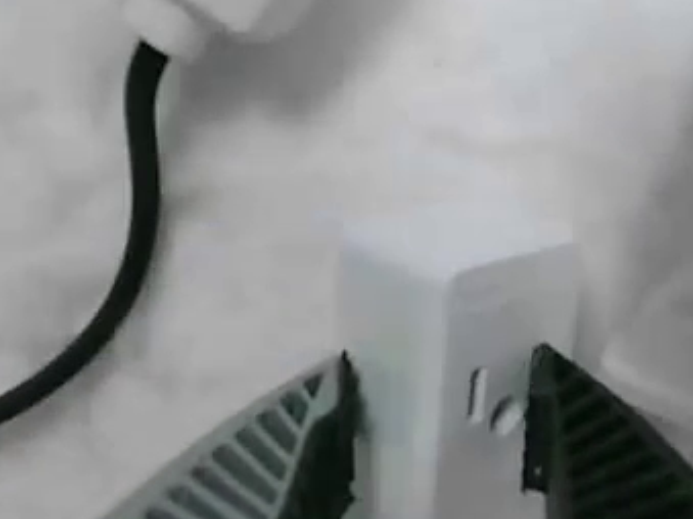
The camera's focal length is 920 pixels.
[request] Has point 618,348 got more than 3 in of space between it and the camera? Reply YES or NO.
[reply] YES.
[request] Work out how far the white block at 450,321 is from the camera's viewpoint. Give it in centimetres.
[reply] 11.2 cm.
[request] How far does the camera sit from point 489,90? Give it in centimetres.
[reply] 13.2 cm.
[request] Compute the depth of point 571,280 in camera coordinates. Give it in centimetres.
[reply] 12.4 cm.
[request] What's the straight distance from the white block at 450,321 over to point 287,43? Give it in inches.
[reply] 2.0 in.
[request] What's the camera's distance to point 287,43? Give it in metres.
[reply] 0.136 m.
